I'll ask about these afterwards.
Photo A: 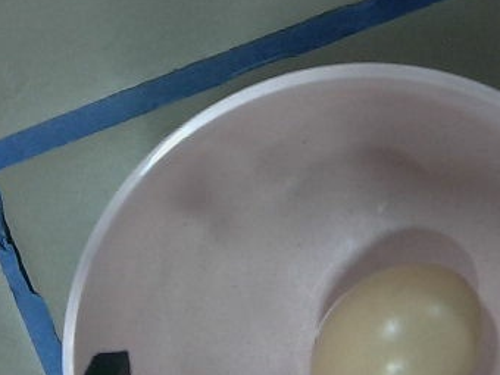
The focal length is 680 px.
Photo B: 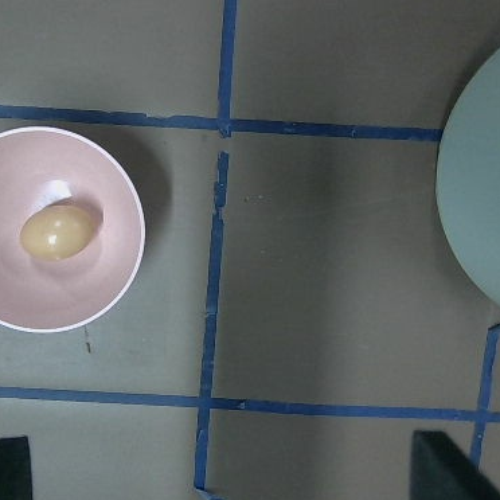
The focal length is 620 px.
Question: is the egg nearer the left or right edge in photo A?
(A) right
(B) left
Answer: A

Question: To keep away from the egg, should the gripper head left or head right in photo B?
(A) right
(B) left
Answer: A

